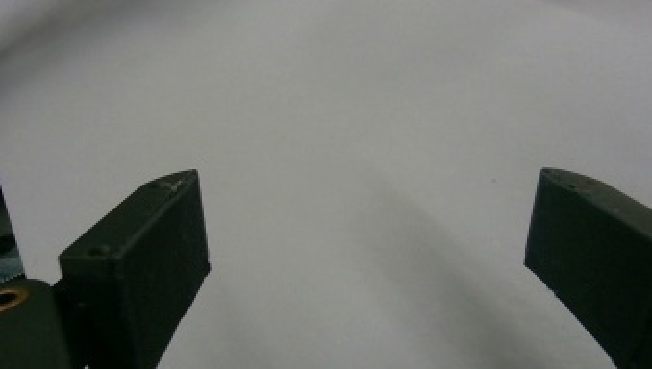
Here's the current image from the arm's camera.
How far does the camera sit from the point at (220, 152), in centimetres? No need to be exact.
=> Approximately 22 cm.
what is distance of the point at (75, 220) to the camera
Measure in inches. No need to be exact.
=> I'd say 9 in.
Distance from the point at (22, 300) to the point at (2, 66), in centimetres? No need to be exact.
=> Roughly 39 cm.
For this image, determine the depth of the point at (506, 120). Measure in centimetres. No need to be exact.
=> About 18 cm.
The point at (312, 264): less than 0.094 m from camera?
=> No.
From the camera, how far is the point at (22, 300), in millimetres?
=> 64 mm from the camera.
